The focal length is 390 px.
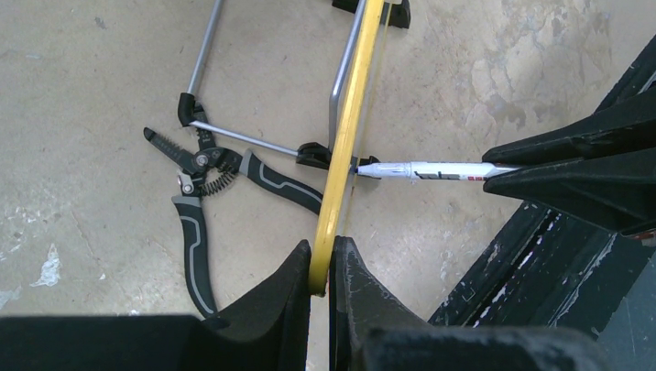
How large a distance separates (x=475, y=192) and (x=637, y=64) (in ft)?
0.889

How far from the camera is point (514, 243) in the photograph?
1.230 feet

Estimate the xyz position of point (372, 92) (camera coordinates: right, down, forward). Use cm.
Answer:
(4.1, -8.6, 35.9)

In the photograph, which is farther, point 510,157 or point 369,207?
point 369,207

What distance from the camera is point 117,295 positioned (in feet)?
0.981

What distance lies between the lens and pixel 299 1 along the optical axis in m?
0.352

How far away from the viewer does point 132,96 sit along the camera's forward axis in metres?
0.315

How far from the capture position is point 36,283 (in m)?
0.289

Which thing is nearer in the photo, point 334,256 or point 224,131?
point 334,256

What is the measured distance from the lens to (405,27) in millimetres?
367

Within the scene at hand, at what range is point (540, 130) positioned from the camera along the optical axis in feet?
1.295

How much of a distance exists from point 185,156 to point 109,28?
0.389 ft

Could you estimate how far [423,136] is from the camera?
1.199 feet

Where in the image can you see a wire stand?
(204, 48)

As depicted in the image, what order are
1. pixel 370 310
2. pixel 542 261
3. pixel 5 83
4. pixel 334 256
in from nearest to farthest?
1. pixel 370 310
2. pixel 334 256
3. pixel 5 83
4. pixel 542 261

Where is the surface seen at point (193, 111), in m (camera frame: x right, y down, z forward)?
(-0.107, -0.060, 0.320)

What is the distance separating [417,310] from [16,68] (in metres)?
0.372

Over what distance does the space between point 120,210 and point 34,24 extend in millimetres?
156
